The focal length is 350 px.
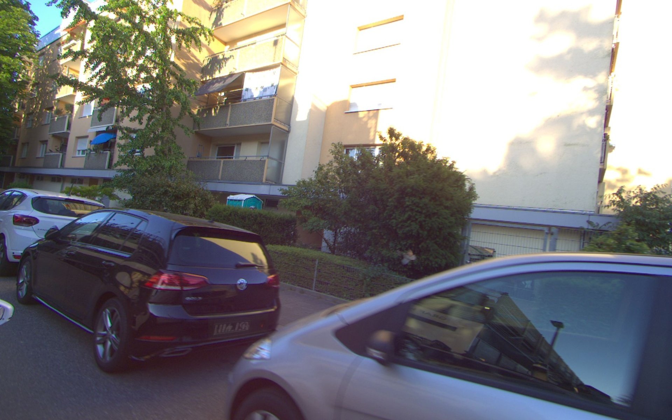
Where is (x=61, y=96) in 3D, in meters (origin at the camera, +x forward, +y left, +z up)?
(25.75, 20.60, 8.84)

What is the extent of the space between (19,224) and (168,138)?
13.3 meters

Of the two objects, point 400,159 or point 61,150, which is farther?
point 61,150

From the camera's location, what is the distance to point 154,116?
597 inches

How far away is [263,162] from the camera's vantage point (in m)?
15.6

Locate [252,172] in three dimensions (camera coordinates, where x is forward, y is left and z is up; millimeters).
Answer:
(15981, 3912, 2089)

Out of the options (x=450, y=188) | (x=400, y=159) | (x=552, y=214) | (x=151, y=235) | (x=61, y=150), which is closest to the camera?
(x=151, y=235)

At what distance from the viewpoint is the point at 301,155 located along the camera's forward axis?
16004mm

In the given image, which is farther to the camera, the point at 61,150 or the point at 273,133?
the point at 61,150

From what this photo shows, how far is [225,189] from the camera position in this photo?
54.9 ft

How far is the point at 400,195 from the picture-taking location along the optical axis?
269 inches

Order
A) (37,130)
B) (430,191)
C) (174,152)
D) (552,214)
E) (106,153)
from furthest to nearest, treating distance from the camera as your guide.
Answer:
(37,130)
(106,153)
(174,152)
(552,214)
(430,191)

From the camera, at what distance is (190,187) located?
12060mm

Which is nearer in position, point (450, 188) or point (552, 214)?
point (450, 188)

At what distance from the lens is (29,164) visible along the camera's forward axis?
30.8 metres

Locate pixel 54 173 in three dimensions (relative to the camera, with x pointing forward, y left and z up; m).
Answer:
(24.70, 20.26, 3.17)

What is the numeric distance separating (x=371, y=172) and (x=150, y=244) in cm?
533

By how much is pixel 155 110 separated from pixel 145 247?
48.3 feet

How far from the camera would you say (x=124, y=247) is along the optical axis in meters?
3.47

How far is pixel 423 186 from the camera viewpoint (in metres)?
6.66

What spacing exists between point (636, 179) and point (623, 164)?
1119 mm

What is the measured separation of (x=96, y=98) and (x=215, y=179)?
226 inches

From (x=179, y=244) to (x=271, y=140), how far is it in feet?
48.8
